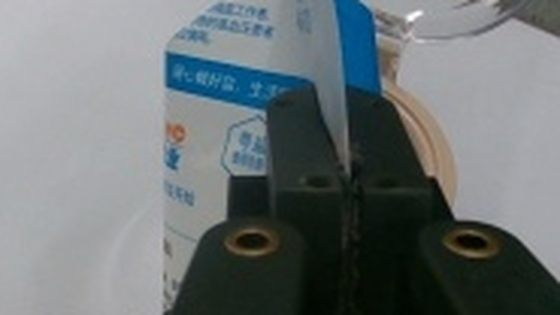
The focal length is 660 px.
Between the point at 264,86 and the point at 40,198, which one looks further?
the point at 40,198

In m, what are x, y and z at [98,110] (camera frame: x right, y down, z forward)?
(-0.088, -0.023, 0.320)

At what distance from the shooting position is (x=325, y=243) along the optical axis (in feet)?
0.28

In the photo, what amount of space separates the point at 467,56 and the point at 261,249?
12.68 inches

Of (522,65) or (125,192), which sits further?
(522,65)

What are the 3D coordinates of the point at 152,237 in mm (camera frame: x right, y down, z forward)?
(-55, 35, 287)

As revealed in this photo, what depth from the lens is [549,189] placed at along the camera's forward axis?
331 millimetres

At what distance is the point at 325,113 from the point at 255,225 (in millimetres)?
32

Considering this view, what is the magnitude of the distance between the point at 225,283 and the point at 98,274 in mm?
219

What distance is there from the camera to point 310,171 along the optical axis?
9.0 cm

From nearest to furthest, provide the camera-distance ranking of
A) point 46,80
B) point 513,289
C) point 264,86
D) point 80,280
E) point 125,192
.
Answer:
point 513,289 < point 264,86 < point 80,280 < point 125,192 < point 46,80

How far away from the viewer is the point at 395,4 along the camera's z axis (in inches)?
8.68

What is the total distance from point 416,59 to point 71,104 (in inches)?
7.36

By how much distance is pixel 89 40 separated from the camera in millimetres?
344

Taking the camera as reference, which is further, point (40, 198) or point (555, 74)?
point (555, 74)

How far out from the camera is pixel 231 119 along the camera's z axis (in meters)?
0.16

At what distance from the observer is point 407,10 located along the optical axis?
22.0 cm

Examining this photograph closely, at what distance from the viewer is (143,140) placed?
1.030 ft

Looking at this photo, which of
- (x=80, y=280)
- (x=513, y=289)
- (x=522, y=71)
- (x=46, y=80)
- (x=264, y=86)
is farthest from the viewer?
(x=522, y=71)

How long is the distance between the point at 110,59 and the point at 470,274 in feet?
0.97

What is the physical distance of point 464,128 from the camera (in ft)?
1.13

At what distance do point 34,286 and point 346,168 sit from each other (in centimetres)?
21.4

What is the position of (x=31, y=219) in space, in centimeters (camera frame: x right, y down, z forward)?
(-10.7, 2.7, 28.4)
